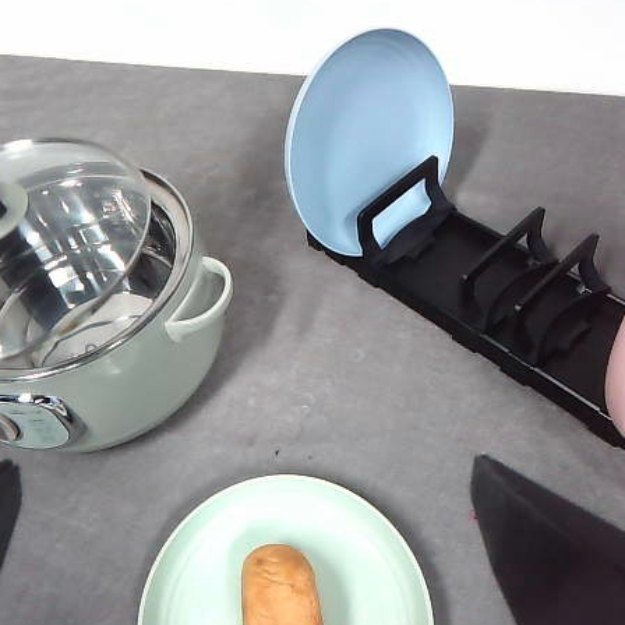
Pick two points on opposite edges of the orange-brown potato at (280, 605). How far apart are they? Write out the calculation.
Physical size ≈ 5.0 cm
Opposite edges: (243, 610), (319, 601)
Size in the image = sqrt((319 - 243)^2 + (610 - 601)^2) = 77 px
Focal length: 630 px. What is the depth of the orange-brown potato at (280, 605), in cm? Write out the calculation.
Distance from the camera = focal length * physical size / size in the image = 630 * 5.0 / 77 = 40.9 cm
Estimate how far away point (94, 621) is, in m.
0.470
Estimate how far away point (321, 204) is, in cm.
58.5
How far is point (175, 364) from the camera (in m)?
0.502
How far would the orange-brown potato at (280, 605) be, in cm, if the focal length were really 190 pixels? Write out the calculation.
Distance from the camera = focal length * physical size / size in the image = 190 * 5.0 / 77 = 12.3 cm
